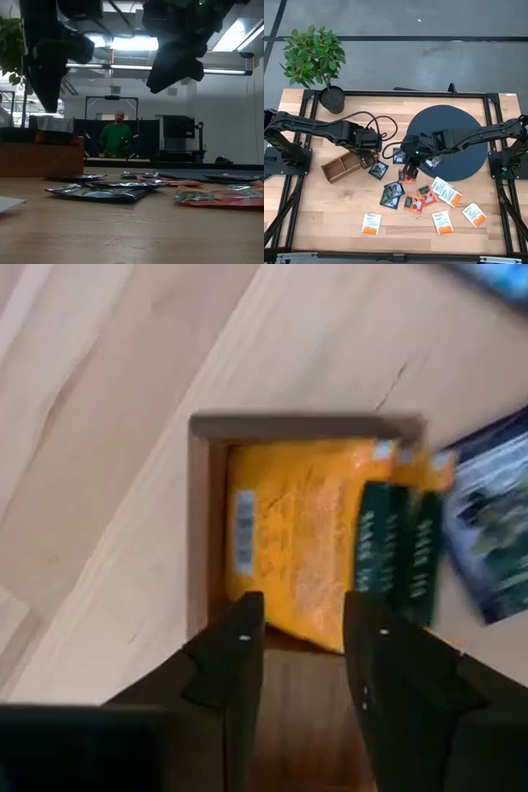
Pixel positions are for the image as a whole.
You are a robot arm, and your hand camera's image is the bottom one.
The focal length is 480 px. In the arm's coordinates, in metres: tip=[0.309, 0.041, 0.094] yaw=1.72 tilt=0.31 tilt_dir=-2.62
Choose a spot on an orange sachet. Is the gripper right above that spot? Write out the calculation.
Orange sachet: pixel (292, 550)
Spot straight below the gripper: (297, 581)
Gap right in the image ≈ -0.002 m
Gap up in the image ≈ 0.009 m
Image right, in the arm's axes = (cos(yaw), sin(yaw)) = (cos(1.72), sin(1.72)) = (-0.149, 0.989)
Image up, in the arm's axes = (-sin(yaw), cos(yaw)) = (-0.989, -0.149)
Move = gap right · image right + gap up · image up = -0.002 · (-0.149, 0.989) + 0.009 · (-0.989, -0.149) = (-0.009, -0.003) m
New position = tip + move = (0.309, 0.041) + (-0.009, -0.003) = (0.300, 0.038) m
Length of the move = √((-0.009)² + (-0.003)²) = 0.009 m
Lined up (within 0.02 m)? 0.009 < 0.02, so yes
